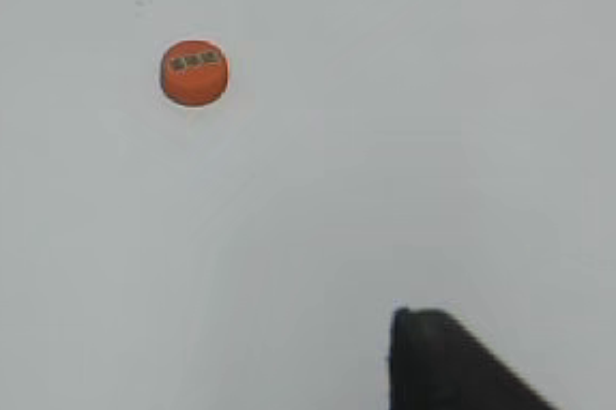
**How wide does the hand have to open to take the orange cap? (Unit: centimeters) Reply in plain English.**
My estimate is 2.8 centimeters.

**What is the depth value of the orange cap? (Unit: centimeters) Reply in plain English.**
It's roughly 44.0 centimeters from the lens.

